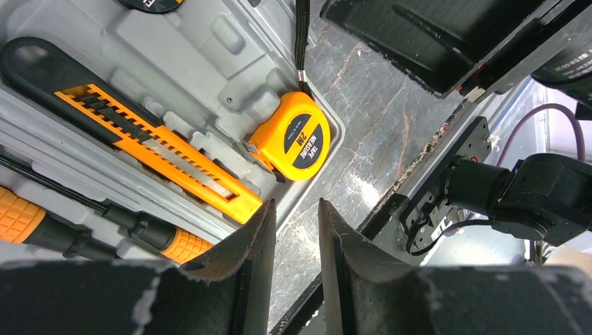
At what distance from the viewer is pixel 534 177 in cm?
30.3

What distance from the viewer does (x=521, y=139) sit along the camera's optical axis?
53.0 centimetres

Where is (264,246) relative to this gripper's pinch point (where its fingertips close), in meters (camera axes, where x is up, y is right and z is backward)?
(-0.005, -0.009, 0.057)

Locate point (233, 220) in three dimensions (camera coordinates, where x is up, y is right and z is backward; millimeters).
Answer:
(-37, -49, -219)

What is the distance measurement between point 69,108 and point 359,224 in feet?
0.89

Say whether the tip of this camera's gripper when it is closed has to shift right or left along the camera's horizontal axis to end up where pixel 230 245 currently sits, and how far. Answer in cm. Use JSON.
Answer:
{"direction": "left", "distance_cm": 1.9}

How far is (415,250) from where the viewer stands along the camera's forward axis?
1.302ft

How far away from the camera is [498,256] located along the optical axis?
604 mm

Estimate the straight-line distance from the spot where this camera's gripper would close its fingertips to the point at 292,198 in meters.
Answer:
0.10

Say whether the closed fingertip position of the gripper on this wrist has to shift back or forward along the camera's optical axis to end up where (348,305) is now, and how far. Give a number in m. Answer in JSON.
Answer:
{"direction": "back", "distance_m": 0.092}

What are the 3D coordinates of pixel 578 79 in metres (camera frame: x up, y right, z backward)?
(0.048, 0.148, -0.160)

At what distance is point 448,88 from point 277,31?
110 millimetres

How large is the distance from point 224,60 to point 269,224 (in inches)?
5.15

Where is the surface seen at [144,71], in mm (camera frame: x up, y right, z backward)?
(56, -90, -173)

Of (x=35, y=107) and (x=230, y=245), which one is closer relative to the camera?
(x=230, y=245)

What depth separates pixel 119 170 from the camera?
0.16 meters

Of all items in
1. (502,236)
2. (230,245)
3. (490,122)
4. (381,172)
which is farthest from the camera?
(502,236)

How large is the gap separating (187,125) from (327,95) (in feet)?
0.41

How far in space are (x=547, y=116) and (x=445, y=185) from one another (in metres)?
0.35

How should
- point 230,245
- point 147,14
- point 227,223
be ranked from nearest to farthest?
point 230,245, point 147,14, point 227,223

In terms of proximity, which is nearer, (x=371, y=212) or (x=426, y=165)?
(x=371, y=212)

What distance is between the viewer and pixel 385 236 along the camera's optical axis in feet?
1.18

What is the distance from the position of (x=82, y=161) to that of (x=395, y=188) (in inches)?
11.85

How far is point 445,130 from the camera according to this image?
38.4cm

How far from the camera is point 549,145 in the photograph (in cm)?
59.6

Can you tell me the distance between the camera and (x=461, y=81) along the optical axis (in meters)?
0.16

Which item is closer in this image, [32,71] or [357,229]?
[32,71]
